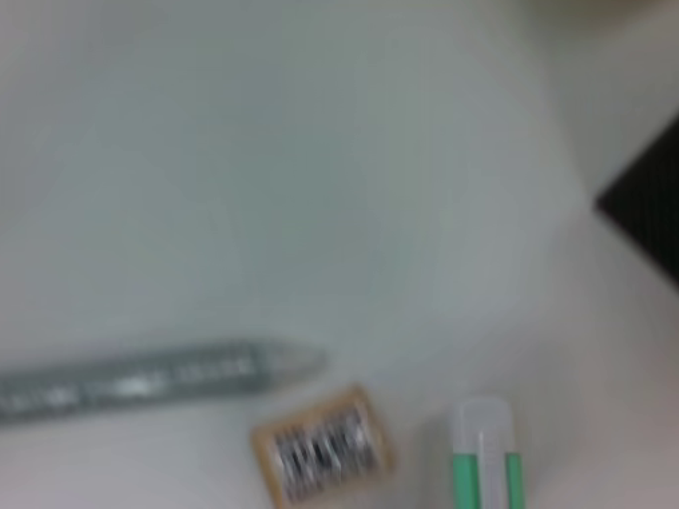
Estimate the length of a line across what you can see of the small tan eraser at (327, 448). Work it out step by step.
Real size ≈ 3.3 cm
Edge pixels: (263, 477), (383, 424)
Apparent size = √((383 − 263)² + (477 − 424)²) = 131 px
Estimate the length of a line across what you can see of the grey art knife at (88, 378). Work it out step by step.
Real size ≈ 1.3 cm
Edge pixels: (86, 361), (92, 411)
Apparent size = √((92 − 86)² + (411 − 361)²) = 50 px
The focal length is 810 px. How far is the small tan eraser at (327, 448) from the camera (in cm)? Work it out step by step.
Distance from the camera = focal length × real size ÷ apparent size = 810 × 3.3 ÷ 131 = 20.4 cm
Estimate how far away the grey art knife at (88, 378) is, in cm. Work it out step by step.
Distance from the camera = focal length × real size ÷ apparent size = 810 × 1.3 ÷ 50 = 21.1 cm
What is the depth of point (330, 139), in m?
0.240
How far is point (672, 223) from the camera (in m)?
0.205
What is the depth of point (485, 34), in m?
0.248
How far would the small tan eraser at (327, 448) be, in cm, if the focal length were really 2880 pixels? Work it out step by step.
Distance from the camera = focal length × real size ÷ apparent size = 2880 × 3.3 ÷ 131 = 72.5 cm
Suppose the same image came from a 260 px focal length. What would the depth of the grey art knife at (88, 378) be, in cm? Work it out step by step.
Distance from the camera = focal length × real size ÷ apparent size = 260 × 1.3 ÷ 50 = 6.8 cm
